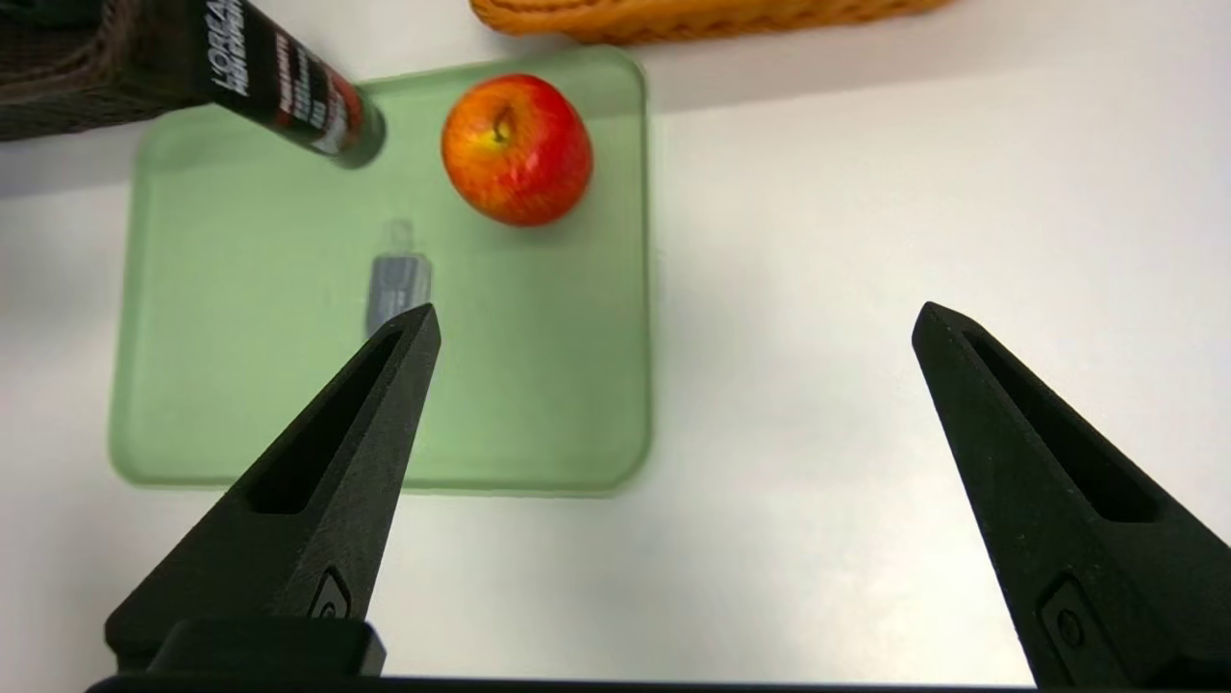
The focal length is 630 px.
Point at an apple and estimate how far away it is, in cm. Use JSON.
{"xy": [515, 138], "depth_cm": 31.8}
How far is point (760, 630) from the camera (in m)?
0.325
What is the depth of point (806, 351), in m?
0.340
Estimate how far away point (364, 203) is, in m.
0.416
